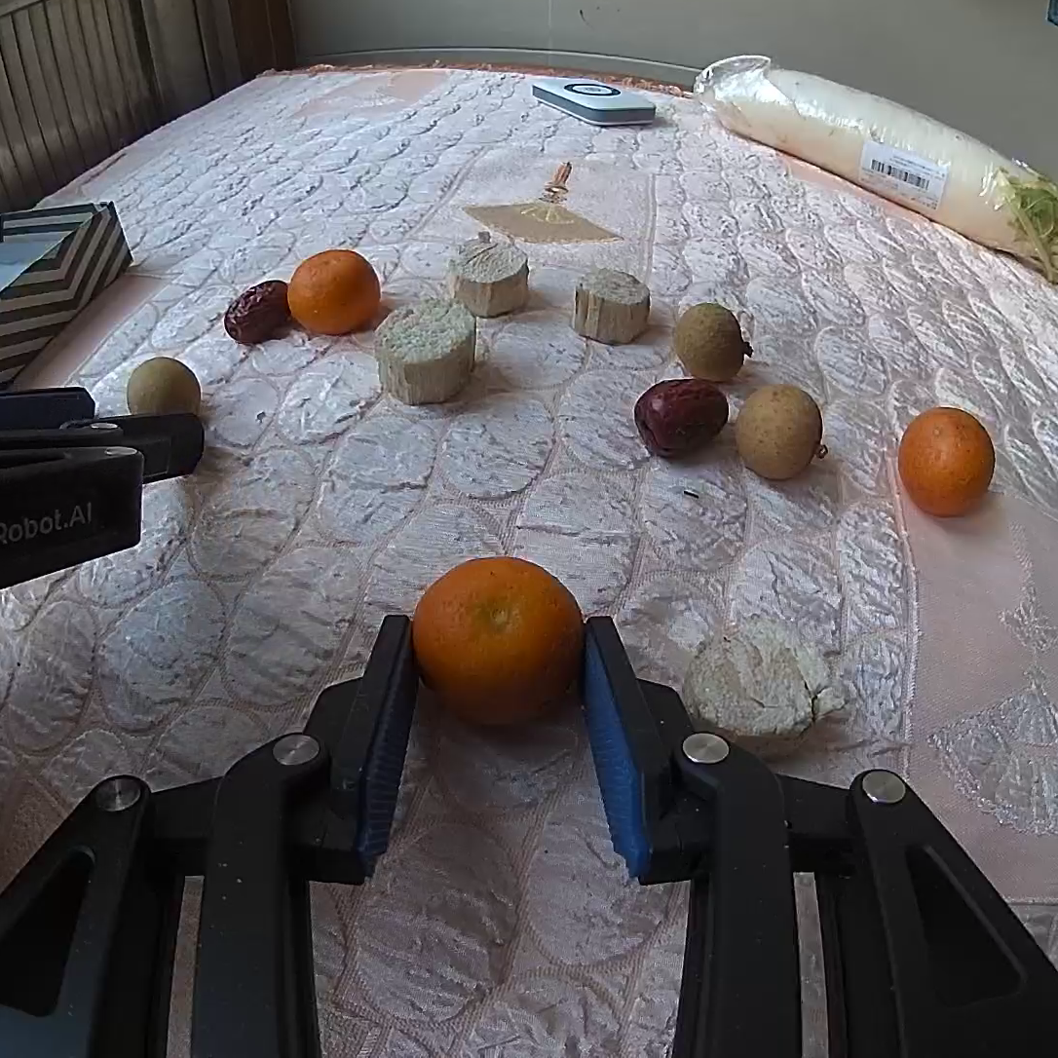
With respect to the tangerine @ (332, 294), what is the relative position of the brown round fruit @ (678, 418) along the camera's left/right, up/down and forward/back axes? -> Right by 10.4 centimetres / down by 4.6 centimetres / back by 3.4 centimetres
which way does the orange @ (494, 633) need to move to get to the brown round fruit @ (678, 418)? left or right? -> Right
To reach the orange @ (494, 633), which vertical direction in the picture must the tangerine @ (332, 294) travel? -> Down
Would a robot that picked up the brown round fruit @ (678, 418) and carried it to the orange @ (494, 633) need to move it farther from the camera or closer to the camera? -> Closer
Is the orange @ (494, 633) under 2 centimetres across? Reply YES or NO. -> NO
